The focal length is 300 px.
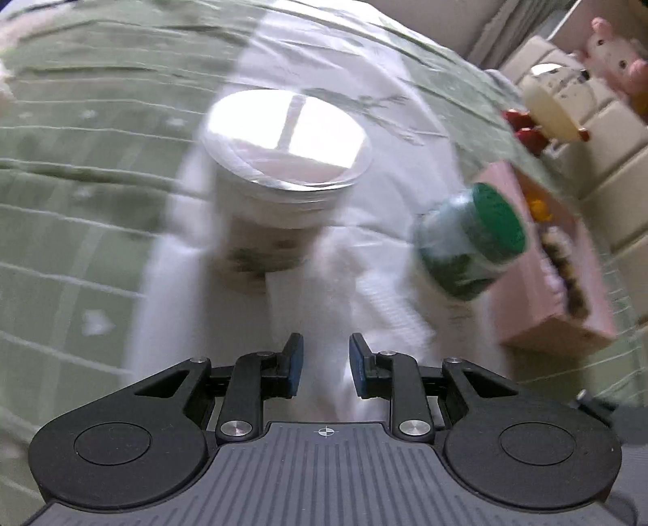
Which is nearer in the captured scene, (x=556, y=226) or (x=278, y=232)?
(x=278, y=232)

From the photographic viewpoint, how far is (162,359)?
0.145 metres

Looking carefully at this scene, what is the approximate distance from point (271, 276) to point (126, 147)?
0.554ft

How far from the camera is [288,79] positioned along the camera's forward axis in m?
0.326

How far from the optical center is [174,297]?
0.165m

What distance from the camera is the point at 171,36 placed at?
11.93 inches

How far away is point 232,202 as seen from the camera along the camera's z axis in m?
0.126

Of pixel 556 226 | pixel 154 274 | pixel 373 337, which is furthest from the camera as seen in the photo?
pixel 556 226

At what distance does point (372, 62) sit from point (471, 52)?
1.656m

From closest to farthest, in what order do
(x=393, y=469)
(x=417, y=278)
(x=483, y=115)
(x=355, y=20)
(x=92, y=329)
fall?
1. (x=393, y=469)
2. (x=92, y=329)
3. (x=417, y=278)
4. (x=483, y=115)
5. (x=355, y=20)

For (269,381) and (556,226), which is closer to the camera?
(269,381)

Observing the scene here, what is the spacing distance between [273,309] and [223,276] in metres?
0.038

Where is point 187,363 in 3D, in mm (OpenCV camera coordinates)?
(-45, 31, 87)

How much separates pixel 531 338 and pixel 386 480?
252 millimetres

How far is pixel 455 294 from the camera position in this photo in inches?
8.74

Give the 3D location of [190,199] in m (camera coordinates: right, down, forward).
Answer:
(-0.098, -0.049, 0.200)

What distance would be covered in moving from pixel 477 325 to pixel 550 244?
13.5cm

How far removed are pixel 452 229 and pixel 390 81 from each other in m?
0.334

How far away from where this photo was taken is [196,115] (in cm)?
24.2

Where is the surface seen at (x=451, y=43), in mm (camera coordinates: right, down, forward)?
(818, -1455, 1440)

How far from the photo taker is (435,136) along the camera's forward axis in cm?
36.5

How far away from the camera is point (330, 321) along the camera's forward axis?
0.194 metres
